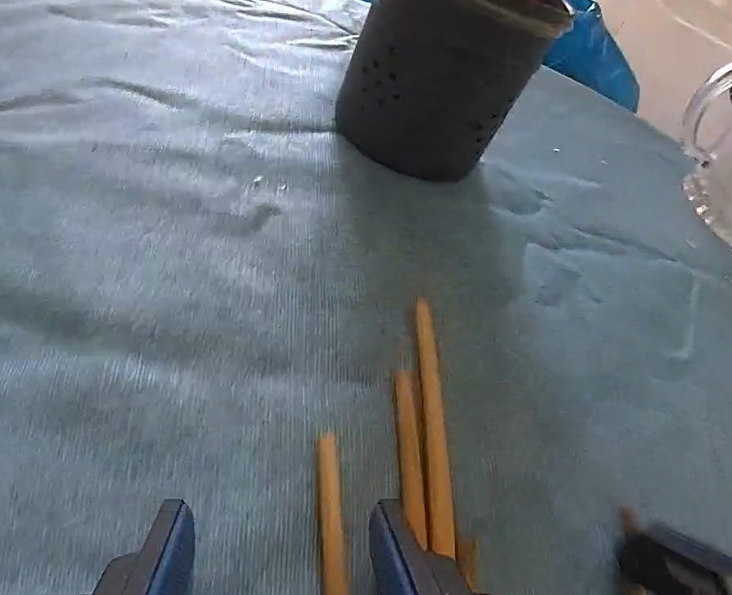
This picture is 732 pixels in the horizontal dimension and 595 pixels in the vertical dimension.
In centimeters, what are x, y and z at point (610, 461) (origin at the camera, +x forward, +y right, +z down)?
(17.5, 9.9, 5.9)

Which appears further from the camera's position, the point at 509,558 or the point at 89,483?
the point at 509,558

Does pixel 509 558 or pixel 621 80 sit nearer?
pixel 509 558

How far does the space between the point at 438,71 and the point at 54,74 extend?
0.18m

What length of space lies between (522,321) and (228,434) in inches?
4.89

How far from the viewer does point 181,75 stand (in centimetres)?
22.1

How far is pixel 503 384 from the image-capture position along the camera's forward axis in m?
0.17

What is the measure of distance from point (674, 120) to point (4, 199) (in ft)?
2.64

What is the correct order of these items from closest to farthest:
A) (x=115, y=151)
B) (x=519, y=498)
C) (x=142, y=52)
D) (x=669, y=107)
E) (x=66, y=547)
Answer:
(x=66, y=547) < (x=519, y=498) < (x=115, y=151) < (x=142, y=52) < (x=669, y=107)

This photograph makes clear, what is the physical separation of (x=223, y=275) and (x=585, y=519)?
15.3cm

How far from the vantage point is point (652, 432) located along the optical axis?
0.631 ft

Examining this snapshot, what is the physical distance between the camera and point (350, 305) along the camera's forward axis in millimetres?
170

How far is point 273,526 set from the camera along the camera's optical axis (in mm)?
120

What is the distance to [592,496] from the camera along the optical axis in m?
0.16

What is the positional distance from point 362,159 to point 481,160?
72mm

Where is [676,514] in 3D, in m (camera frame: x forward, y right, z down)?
(0.174, 0.141, 0.085)

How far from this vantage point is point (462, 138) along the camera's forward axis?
210 millimetres

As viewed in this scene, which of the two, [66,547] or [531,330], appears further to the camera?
[531,330]

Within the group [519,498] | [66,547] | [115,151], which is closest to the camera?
[66,547]

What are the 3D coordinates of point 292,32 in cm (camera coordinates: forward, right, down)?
(27.8, -3.8, -16.6)

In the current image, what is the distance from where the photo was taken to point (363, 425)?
5.77 inches

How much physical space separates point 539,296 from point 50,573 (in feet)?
0.67

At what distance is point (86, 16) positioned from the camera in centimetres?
23.8
